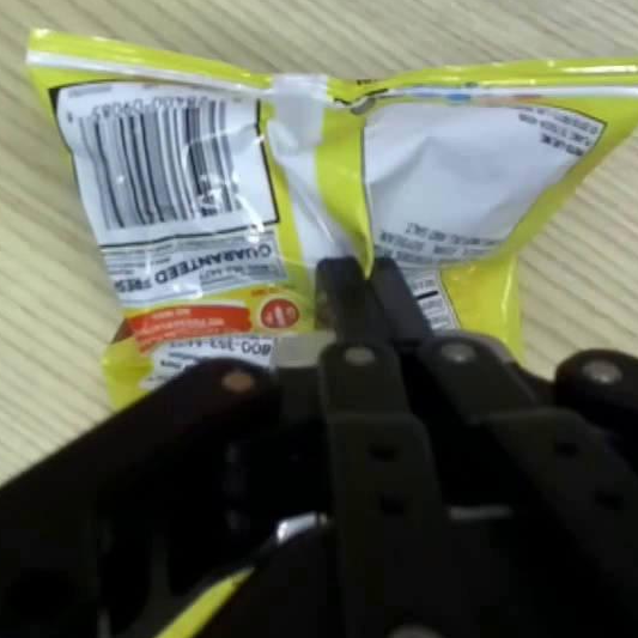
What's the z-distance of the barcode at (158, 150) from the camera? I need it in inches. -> 6.8 in
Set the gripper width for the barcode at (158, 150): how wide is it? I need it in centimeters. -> 2.8 cm
